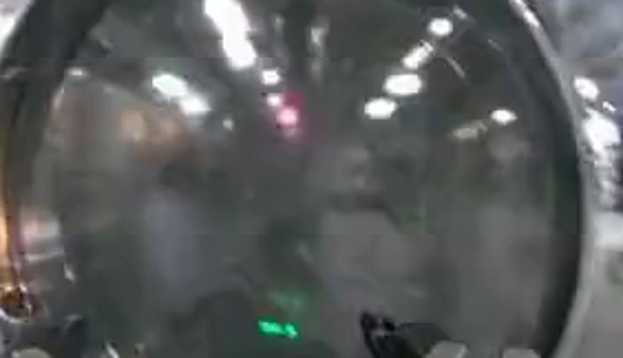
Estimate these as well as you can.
how far away is the point at x=526, y=257 from the point at x=80, y=14
I need it in centimetres. No need to be exact.
36 centimetres
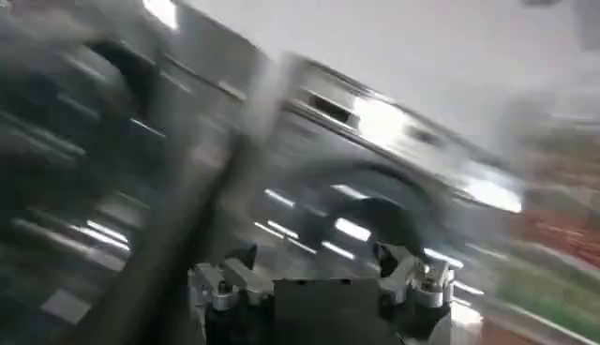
how far away is the point at x=350, y=253 from the point at x=277, y=63
I need it in centimetres. No need to be exact.
48 centimetres
